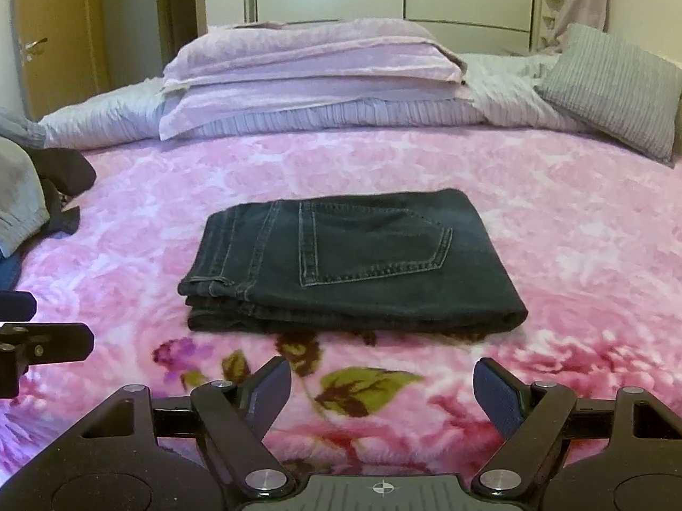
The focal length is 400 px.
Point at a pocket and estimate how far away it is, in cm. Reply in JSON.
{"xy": [349, 243], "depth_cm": 42.6}
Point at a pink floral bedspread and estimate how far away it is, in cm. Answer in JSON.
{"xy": [645, 277], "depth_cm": 41.6}
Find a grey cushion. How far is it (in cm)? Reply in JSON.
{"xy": [622, 89], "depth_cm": 80.6}
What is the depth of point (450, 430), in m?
0.265
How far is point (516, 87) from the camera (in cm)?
88.1
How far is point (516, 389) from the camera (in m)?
0.094
